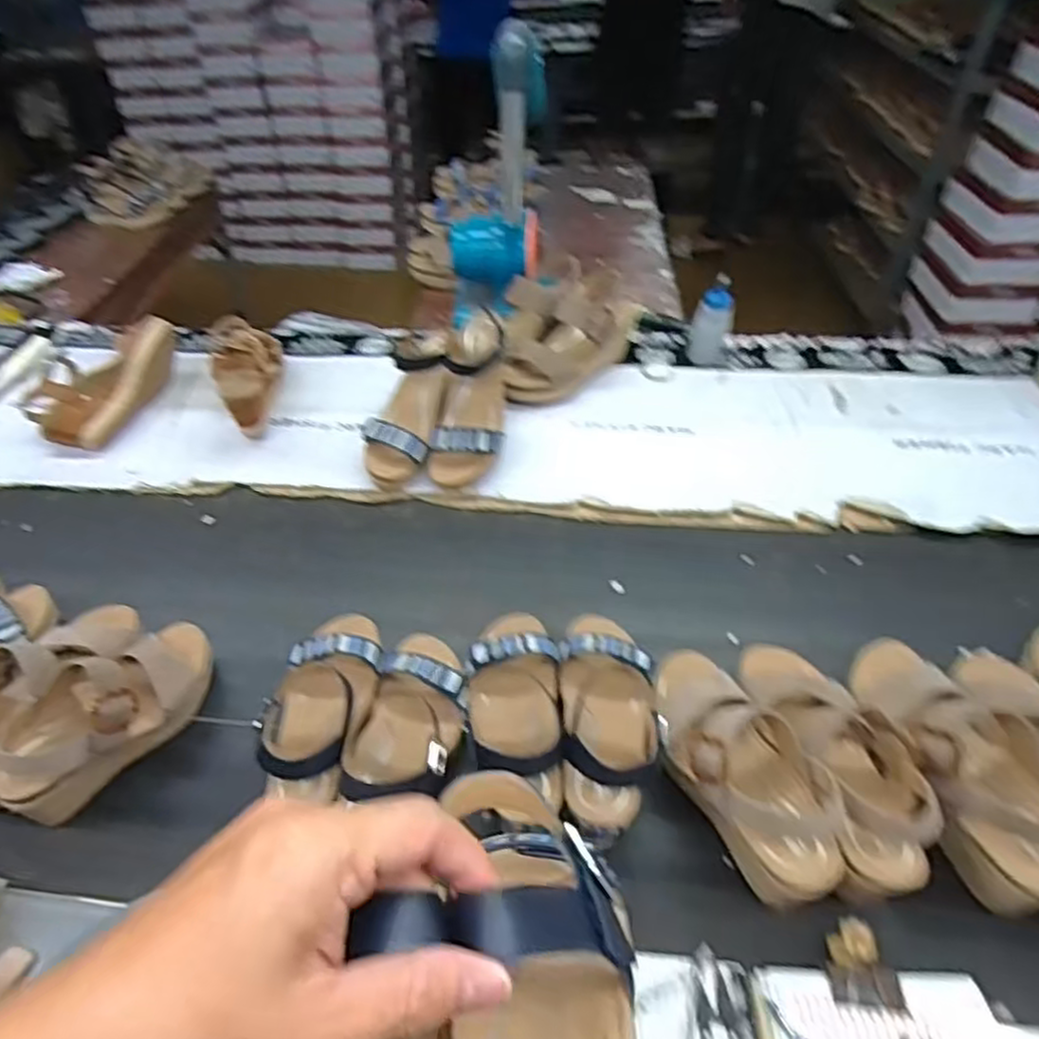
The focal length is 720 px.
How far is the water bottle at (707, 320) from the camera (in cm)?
109.9
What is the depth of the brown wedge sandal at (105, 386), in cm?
111.1
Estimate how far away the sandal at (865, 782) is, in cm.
63.1
